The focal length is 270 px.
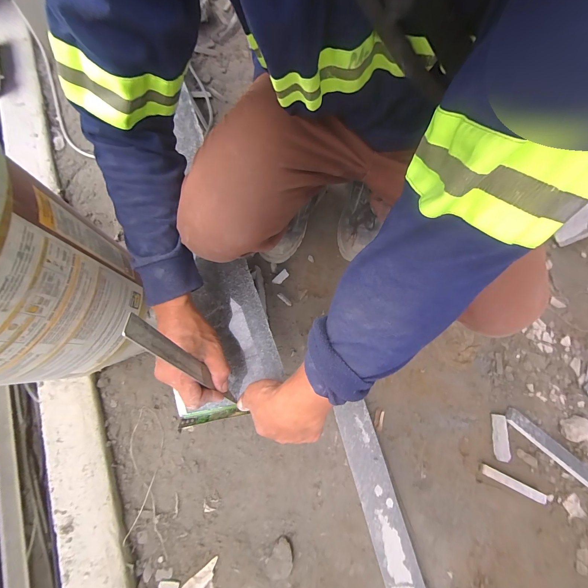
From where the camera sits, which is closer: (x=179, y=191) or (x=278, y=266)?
(x=179, y=191)

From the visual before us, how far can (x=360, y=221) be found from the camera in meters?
0.655

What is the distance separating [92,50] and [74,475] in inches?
28.57

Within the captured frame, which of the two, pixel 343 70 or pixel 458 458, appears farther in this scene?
pixel 458 458

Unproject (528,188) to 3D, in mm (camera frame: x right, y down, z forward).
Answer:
(119, -54, 137)

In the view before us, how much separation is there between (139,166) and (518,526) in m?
0.934

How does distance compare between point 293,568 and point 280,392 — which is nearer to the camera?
point 280,392

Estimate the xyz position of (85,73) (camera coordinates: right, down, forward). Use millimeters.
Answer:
(-204, -215, 260)

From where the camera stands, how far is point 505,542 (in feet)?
1.809

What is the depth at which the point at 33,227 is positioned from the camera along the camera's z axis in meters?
0.267

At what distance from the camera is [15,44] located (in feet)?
2.909

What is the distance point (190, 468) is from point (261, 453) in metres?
0.158

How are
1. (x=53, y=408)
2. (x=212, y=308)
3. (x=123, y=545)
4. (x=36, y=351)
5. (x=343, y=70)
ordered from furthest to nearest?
1. (x=53, y=408)
2. (x=123, y=545)
3. (x=212, y=308)
4. (x=36, y=351)
5. (x=343, y=70)

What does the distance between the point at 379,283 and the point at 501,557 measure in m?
0.737

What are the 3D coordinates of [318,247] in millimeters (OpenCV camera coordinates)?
(66, -126, 719)

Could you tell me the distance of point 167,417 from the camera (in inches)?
23.65

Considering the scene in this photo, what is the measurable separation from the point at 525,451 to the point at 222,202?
806 mm

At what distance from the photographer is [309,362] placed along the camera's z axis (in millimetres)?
254

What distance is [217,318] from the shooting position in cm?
45.1

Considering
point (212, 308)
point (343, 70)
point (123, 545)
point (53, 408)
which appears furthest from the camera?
point (53, 408)

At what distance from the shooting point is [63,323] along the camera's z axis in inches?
12.42

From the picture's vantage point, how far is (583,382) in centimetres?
63.2

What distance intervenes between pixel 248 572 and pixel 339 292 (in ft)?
2.103
